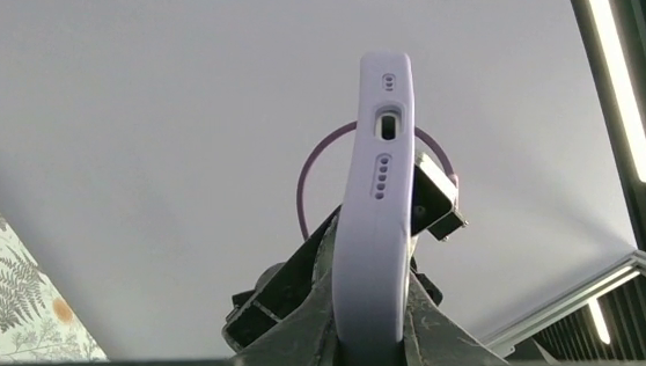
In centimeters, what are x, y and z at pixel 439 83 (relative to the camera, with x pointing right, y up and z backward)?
(19.2, 16.2, -81.1)

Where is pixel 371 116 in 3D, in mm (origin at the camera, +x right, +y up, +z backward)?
(11, 14, -107)

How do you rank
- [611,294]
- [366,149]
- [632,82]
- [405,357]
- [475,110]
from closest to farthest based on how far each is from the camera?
1. [405,357]
2. [366,149]
3. [475,110]
4. [632,82]
5. [611,294]

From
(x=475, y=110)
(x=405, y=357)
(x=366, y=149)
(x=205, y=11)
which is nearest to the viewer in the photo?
(x=405, y=357)

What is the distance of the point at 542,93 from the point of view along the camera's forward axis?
825mm

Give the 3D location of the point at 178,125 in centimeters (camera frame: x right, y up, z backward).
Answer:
(-21.6, 8.6, -79.2)

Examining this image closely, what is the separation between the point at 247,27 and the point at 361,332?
744 millimetres

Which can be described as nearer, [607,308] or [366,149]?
[366,149]

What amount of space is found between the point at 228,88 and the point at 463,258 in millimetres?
493

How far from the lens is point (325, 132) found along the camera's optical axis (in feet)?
2.676

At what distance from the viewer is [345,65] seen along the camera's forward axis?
2.616ft

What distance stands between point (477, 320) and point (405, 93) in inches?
34.81

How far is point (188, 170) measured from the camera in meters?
0.806

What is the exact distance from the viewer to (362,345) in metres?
0.090

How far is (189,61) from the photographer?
0.778 m

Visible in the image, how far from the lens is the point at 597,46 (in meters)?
2.488

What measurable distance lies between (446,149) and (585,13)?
7.079ft

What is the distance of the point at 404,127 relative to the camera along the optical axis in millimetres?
105

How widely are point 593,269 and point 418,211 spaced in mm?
773

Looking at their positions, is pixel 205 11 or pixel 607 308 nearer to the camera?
pixel 205 11

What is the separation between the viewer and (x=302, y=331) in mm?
92

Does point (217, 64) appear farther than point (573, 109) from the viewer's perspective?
No

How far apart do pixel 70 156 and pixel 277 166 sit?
0.302 m
